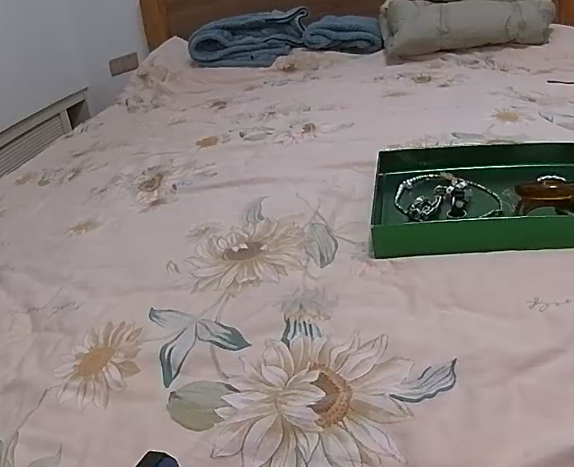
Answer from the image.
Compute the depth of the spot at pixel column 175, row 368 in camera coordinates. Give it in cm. approximately 34.9 centimetres
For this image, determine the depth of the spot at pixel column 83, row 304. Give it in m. approximately 0.473 metres
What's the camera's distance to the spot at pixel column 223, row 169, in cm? approximately 75.3 centimetres
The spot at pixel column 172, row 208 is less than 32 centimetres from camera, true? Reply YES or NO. NO
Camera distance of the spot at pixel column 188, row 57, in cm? approximately 169.4 centimetres
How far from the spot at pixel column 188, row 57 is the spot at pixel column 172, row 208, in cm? approximately 123.9 centimetres
